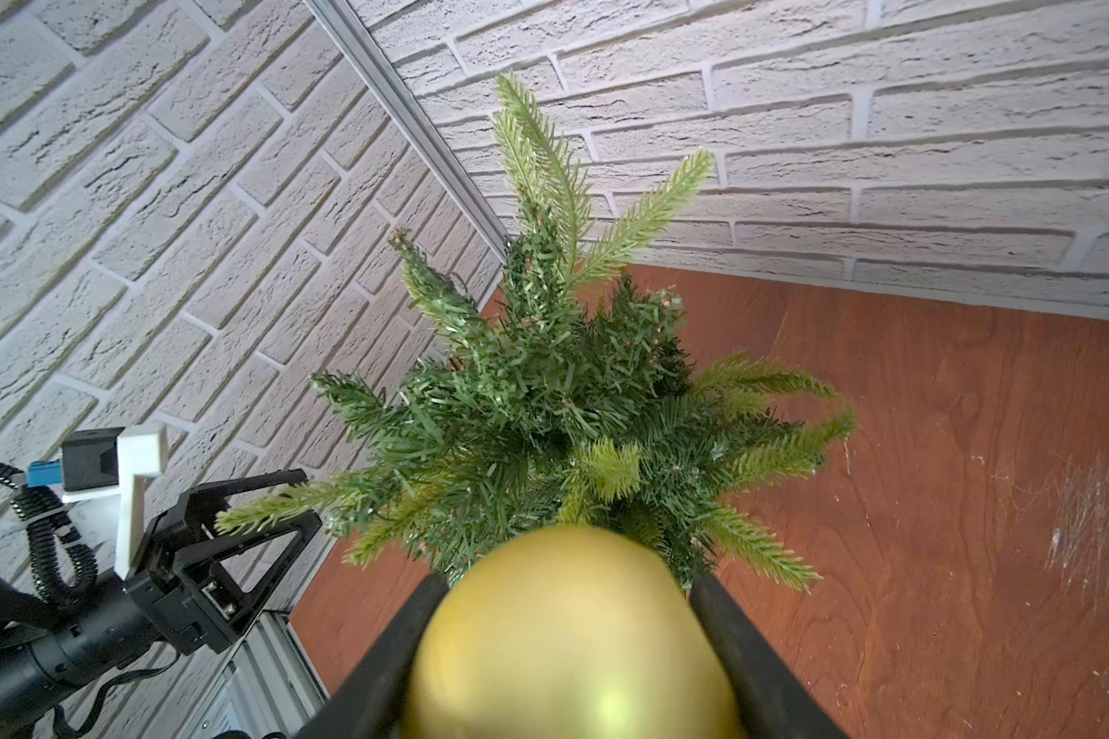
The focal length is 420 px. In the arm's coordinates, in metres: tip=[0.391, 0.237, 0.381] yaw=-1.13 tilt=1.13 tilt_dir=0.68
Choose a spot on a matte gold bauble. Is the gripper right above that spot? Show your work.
Matte gold bauble: pixel (568, 640)
Spot straight below the gripper: (575, 600)
Error right in the picture ≈ 0.014 m
Error up in the picture ≈ -0.009 m
Picture right, in the arm's axes = (cos(yaw), sin(yaw)) = (cos(-1.13), sin(-1.13)) = (0.427, -0.904)
Picture up, in the arm's axes = (-sin(yaw), cos(yaw)) = (0.904, 0.427)
Move = error right * picture right + error up * picture up = 0.014 * (0.427, -0.904) + (-0.009) * (0.904, 0.427) = (-0.002, -0.016) m
New position = tip + move = (0.391, 0.237) + (-0.002, -0.016) = (0.389, 0.221) m
Length of the move = sqrt((-0.002)^2 + (-0.016)^2) = 0.016 m
Lined up (within 0.02 m)? 0.016 < 0.02, so yes
